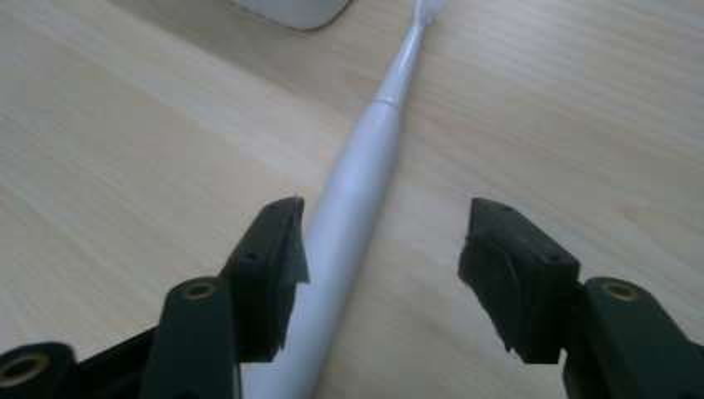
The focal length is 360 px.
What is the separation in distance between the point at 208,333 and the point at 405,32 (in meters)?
0.194

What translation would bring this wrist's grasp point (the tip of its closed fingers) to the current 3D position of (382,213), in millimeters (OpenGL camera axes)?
(6, 2, -54)

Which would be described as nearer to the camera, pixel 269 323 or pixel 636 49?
pixel 269 323

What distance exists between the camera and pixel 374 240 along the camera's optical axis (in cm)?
16.3

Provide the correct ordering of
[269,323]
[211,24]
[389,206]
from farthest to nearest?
[211,24]
[389,206]
[269,323]

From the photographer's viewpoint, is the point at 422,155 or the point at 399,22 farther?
the point at 399,22

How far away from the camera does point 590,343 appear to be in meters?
0.065

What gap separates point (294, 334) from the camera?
13.6 cm

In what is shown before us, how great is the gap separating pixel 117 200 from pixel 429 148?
0.158 meters

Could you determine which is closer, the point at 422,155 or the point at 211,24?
the point at 422,155

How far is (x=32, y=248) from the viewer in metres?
0.175

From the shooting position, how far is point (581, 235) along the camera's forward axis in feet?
0.512

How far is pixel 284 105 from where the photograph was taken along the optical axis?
192mm

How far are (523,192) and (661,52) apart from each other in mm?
110

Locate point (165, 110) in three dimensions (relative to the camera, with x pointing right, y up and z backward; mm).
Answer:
(-102, 49, -197)

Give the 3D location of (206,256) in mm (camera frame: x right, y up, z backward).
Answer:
(-66, -26, -166)

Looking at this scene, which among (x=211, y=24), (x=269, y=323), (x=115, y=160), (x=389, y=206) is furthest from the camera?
(x=211, y=24)

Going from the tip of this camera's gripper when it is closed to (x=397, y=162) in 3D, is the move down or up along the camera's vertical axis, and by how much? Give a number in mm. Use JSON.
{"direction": "up", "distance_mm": 27}

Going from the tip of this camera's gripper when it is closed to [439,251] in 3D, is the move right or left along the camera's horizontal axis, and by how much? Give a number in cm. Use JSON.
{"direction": "right", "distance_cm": 3.0}

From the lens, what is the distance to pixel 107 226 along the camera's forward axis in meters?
0.175

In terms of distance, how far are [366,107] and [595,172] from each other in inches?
4.45

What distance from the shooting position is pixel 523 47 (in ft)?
0.632

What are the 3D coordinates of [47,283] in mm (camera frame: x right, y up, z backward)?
(-142, -39, -168)

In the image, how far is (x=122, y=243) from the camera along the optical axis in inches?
6.76

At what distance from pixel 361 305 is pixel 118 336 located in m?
0.107

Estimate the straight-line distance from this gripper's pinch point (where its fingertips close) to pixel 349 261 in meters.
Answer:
0.040

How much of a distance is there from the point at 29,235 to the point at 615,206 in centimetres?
27.8
